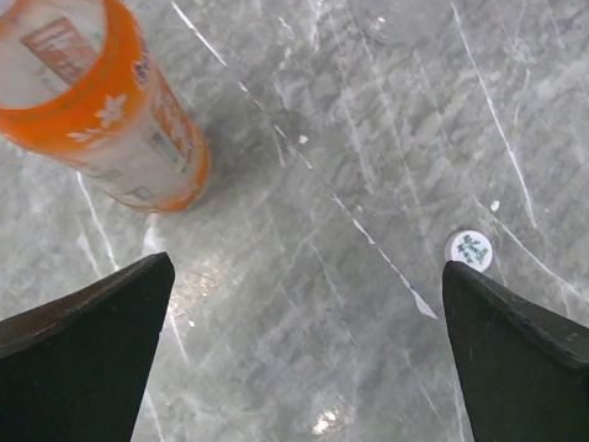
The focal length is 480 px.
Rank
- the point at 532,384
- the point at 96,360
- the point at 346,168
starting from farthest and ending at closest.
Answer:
the point at 346,168
the point at 96,360
the point at 532,384

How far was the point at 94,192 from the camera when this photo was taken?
32.6cm

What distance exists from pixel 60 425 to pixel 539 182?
13.07 inches

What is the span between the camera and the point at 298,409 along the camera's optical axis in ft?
1.01

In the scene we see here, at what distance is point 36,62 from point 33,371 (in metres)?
0.09

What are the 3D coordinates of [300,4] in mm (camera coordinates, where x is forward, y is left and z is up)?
(350, -4, 159)

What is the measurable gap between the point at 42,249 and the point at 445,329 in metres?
0.27

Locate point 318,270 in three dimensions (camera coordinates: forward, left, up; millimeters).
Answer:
(322, -16, -33)

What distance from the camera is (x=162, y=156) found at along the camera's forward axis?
23.1 centimetres

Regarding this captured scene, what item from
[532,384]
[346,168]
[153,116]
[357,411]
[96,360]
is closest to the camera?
[532,384]

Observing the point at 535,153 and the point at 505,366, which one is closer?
the point at 505,366

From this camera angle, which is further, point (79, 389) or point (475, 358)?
point (475, 358)

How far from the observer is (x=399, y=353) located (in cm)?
31.6

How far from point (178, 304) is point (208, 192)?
0.08 metres

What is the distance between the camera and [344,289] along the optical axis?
1.052 feet

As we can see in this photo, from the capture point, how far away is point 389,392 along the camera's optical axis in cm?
31.2

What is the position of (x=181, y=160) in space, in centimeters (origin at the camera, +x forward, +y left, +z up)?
(25.8, 5.9, 3.2)

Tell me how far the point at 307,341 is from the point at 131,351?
0.20 metres

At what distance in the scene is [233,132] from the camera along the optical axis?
1.097 feet

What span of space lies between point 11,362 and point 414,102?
31.1 cm

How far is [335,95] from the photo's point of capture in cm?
34.0

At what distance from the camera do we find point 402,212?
1.080ft

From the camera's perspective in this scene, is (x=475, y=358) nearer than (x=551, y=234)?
Yes
